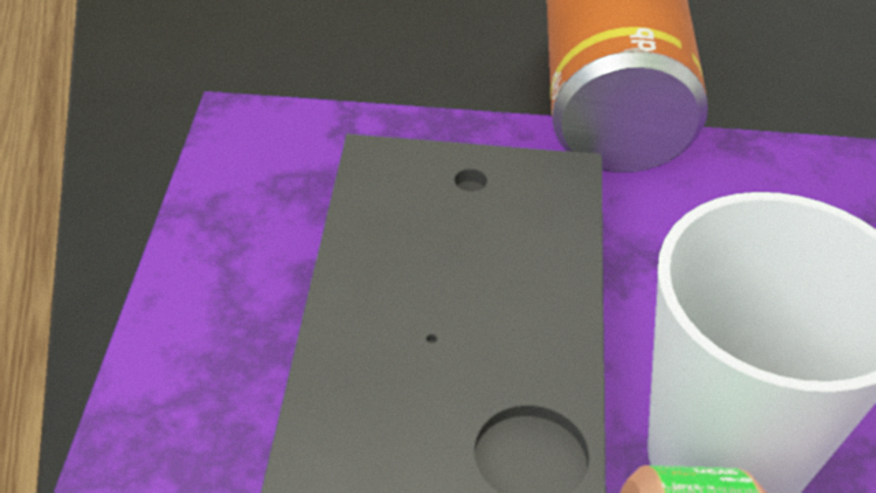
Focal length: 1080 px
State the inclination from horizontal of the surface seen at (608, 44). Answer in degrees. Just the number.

23

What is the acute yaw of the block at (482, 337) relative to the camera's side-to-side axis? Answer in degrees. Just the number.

84

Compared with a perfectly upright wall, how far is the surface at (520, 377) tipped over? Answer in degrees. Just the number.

90

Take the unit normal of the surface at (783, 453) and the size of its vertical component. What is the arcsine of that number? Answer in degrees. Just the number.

7

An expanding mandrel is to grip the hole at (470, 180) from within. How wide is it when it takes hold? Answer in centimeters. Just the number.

1.4

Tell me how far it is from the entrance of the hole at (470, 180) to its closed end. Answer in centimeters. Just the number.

0.7

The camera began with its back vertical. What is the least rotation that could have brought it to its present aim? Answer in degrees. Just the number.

46

